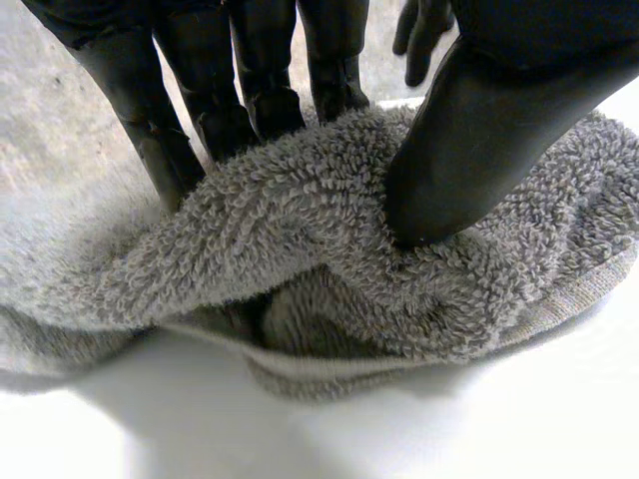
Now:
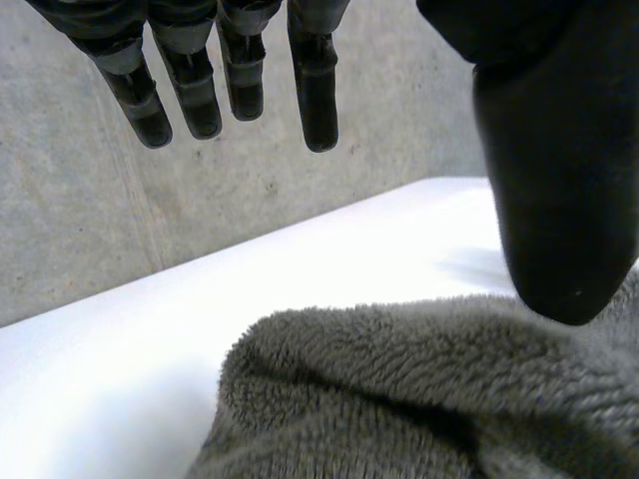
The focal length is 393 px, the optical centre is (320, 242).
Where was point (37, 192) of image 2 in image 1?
out of view
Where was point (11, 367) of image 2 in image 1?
out of view
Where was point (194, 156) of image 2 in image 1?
[51, 83]
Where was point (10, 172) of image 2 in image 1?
out of view
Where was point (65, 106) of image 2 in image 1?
out of view
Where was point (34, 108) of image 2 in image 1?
out of view
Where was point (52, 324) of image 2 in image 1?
out of view
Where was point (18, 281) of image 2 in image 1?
out of view
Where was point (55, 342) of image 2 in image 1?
out of view
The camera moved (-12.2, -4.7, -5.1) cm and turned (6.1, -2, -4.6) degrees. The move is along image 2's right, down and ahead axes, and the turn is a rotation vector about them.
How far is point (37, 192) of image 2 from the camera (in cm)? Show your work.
Match in image 1: out of view, so can't triangulate
Depth ≈ 46.1 cm
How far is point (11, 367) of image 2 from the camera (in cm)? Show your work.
Match in image 1: out of view, so can't triangulate
Depth ≈ 36.7 cm
